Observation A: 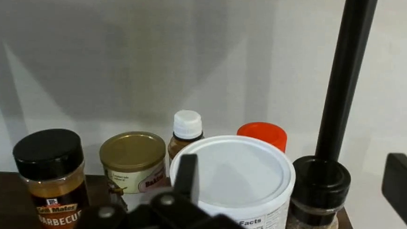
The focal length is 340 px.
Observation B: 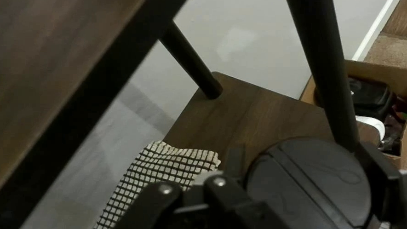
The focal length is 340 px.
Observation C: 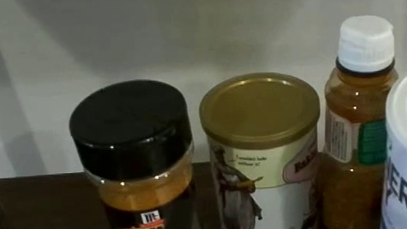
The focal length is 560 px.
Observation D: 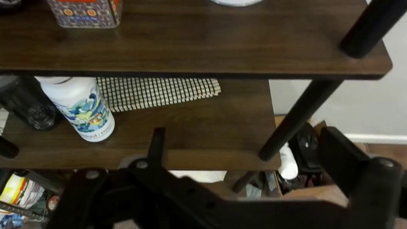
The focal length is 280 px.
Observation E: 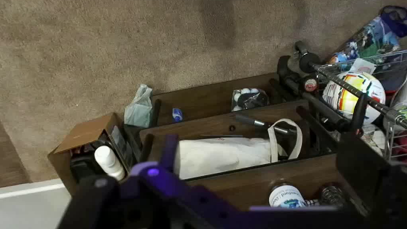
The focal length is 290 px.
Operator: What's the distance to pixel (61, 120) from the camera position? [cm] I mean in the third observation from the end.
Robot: 56.9
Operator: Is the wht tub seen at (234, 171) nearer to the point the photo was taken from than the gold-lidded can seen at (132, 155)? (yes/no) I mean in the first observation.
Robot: yes
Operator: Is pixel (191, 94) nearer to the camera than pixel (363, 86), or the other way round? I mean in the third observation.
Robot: pixel (363, 86)
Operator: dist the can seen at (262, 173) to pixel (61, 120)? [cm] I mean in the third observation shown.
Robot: 31.4
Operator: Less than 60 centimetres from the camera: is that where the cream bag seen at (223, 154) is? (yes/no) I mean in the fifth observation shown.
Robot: no
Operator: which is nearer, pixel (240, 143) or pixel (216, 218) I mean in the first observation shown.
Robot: pixel (216, 218)
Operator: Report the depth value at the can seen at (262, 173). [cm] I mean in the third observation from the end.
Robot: 31.0
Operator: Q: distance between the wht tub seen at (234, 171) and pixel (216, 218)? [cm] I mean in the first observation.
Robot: 19.1
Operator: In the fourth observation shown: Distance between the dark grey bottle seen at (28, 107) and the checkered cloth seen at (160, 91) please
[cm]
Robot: 27.7
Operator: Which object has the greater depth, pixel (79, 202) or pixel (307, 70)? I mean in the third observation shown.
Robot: pixel (307, 70)
